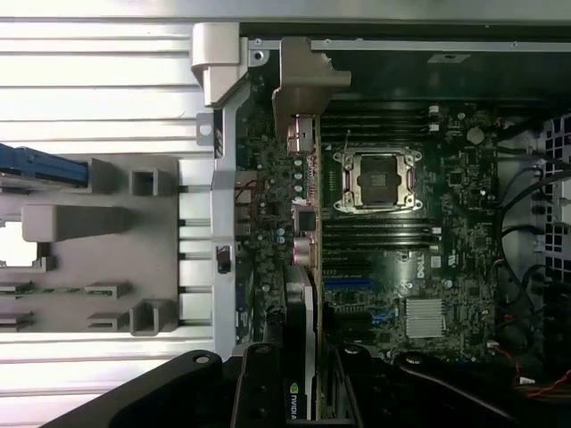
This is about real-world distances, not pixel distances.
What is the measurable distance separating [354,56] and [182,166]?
0.236m

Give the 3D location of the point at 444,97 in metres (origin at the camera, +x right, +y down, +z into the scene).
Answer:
(0.181, -0.136, 0.394)

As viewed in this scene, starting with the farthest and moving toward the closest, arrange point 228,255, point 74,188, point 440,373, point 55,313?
point 55,313, point 74,188, point 228,255, point 440,373

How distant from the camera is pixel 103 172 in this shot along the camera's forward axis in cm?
38.9

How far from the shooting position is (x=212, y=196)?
248 millimetres

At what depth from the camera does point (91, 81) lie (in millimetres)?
408

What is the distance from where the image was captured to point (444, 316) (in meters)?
0.404

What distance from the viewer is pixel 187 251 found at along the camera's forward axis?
1.363ft

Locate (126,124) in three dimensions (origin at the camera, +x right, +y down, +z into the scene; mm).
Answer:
(-186, -110, 411)

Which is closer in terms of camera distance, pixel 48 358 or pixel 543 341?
pixel 543 341

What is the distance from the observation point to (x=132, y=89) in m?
0.410

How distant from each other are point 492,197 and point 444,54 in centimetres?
19.8

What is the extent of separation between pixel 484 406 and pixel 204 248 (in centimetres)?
36.4

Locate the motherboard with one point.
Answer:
(446, 250)

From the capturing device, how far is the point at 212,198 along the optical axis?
24.8cm

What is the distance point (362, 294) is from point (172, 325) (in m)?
0.224

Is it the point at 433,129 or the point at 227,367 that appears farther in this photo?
the point at 433,129

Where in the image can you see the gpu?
(304,267)

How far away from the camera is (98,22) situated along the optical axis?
407mm
